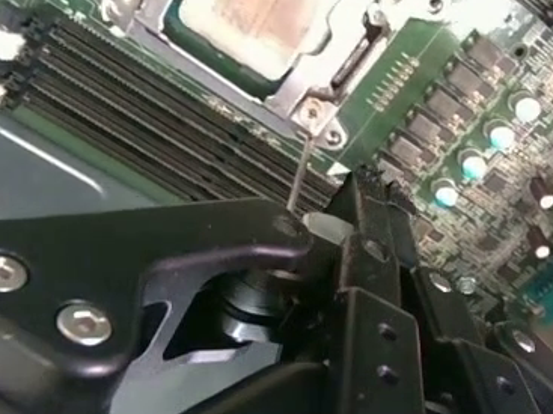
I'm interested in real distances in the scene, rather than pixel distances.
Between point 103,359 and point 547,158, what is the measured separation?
7.32 inches

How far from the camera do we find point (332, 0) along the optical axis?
0.186 m

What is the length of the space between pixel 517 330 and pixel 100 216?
0.264 feet

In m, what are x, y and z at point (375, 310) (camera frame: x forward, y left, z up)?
(0.094, -0.016, -0.017)

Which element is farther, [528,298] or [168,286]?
[528,298]

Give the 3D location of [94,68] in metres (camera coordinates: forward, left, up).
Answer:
(0.212, 0.062, 0.047)

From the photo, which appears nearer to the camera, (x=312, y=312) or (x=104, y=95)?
(x=312, y=312)

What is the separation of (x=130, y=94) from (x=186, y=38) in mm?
31

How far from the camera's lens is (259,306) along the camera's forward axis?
107mm

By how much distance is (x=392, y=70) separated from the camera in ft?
0.658

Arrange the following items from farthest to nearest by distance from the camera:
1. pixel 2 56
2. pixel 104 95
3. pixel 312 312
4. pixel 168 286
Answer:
pixel 104 95, pixel 2 56, pixel 312 312, pixel 168 286

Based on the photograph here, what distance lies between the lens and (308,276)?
0.361 feet

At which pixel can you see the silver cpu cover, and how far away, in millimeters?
(368, 14), 191 millimeters

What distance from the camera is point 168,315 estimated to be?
0.094 m

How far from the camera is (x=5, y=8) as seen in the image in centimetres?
19.2

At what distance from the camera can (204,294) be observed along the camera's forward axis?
0.108 meters

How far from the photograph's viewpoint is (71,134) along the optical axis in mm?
227

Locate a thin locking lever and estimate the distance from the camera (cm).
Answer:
[303,163], 21.8 cm

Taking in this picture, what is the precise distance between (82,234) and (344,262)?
0.047 metres
